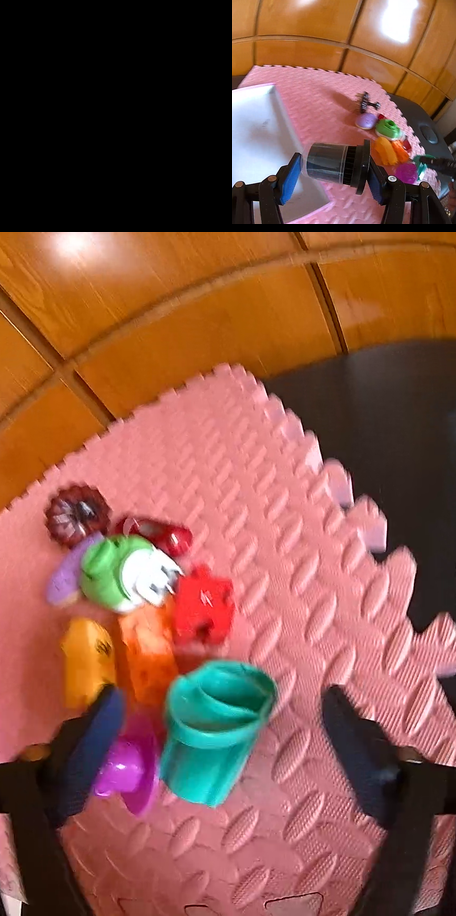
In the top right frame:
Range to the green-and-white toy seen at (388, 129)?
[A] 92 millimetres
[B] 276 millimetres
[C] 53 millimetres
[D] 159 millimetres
B
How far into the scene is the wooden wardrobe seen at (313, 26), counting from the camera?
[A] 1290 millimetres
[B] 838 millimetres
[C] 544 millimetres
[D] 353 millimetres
D
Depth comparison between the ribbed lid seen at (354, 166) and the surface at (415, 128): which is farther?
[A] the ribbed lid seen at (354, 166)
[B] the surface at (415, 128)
B
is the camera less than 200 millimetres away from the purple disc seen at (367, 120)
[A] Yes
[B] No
B
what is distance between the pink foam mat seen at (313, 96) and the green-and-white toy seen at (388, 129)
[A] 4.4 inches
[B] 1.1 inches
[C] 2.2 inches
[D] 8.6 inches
D
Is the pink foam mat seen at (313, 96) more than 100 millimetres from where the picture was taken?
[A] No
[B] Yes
B
